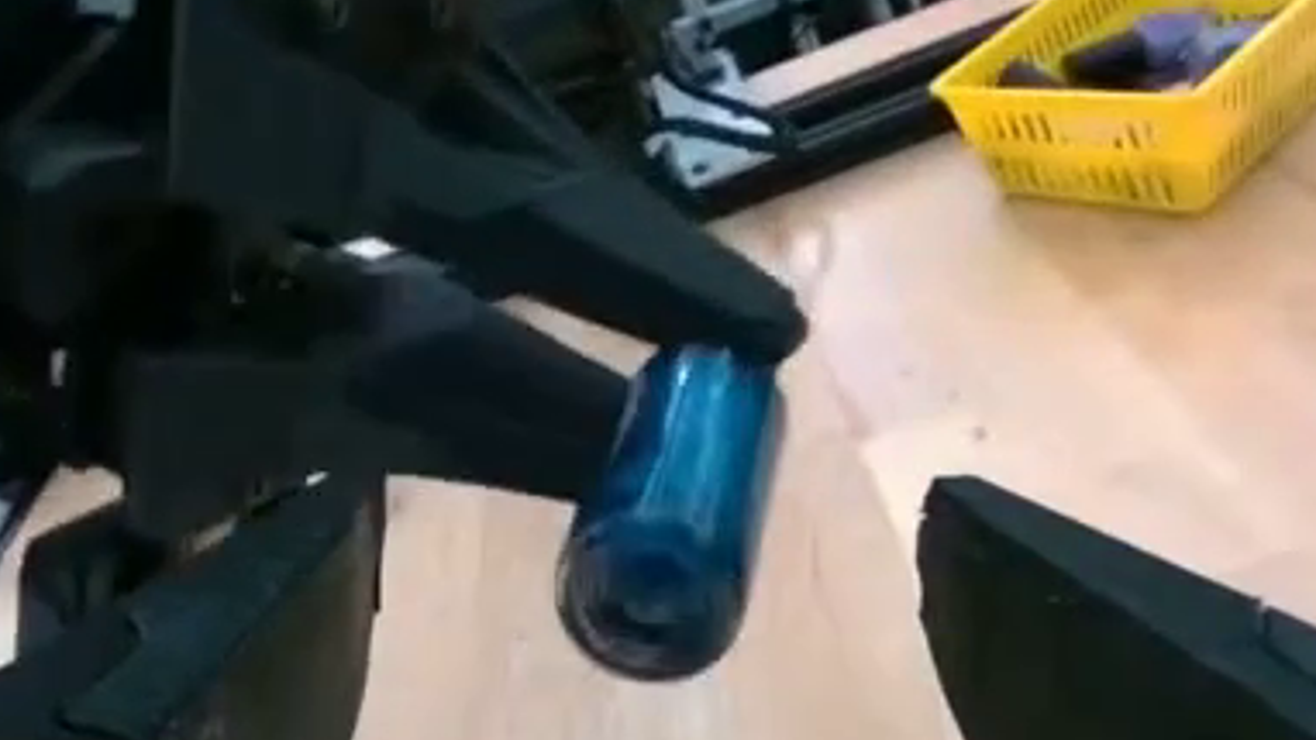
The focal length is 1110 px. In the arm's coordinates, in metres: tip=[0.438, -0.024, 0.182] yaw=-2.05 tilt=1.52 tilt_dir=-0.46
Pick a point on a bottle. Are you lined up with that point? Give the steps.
Bottle: at (663, 504)
Going straight down, the gripper lands at: (640, 507)
Gap right in the image ≈ 0.003 m
Gap up in the image ≈ -0.004 m
Image right, in the arm's axes = (cos(yaw), sin(yaw)) = (cos(-2.05), sin(-2.05)) = (-0.461, -0.887)
Image up, in the arm's axes = (-sin(yaw), cos(yaw)) = (0.887, -0.461)
Move = gap right * image right + gap up * image up = 0.003 * (-0.461, -0.887) + (-0.004) * (0.887, -0.461) = (-0.005, -0.001) m
Target = tip + move = (0.438, -0.024) + (-0.005, -0.001) = (0.433, -0.025) m
Length of the move = sqrt((-0.005)^2 + (-0.001)^2) = 0.005 m
Lined up (within 0.02 m)? 0.005 < 0.02, so yes
